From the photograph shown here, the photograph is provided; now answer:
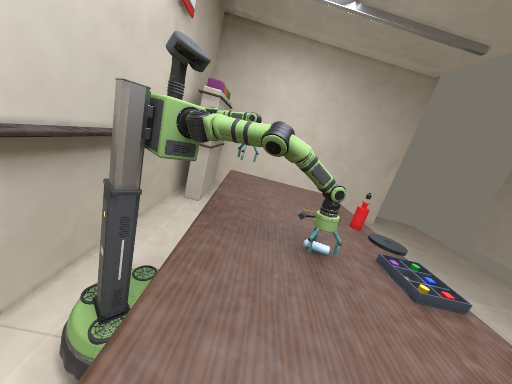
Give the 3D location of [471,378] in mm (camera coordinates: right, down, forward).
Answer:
(455, 394, 432)

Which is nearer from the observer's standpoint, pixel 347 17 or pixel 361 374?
pixel 361 374

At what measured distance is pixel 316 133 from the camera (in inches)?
160.83

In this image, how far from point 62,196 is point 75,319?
0.742 meters

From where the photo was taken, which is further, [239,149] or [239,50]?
[239,50]

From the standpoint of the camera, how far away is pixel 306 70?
3.782 meters

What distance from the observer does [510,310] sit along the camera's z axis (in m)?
2.519

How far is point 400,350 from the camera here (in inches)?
17.80

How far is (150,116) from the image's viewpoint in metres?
0.787

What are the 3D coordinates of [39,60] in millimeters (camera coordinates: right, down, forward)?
(-1001, -608, 945)

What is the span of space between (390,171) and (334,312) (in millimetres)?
4662

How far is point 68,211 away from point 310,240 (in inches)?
60.31

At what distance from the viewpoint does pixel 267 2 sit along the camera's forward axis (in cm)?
299.3

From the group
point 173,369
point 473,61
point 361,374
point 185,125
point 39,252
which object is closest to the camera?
point 173,369

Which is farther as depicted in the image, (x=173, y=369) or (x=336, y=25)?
(x=336, y=25)

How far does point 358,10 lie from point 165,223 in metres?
3.494

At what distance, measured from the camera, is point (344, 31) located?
124.99 inches

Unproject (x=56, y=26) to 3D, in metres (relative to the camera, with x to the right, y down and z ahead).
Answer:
(-0.956, -0.793, 0.980)

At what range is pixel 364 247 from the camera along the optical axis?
958 mm

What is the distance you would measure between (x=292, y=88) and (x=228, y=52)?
1.327 metres

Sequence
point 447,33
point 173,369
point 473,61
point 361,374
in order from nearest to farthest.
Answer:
point 173,369, point 361,374, point 447,33, point 473,61

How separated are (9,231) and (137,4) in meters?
1.645

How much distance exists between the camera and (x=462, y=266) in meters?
3.550
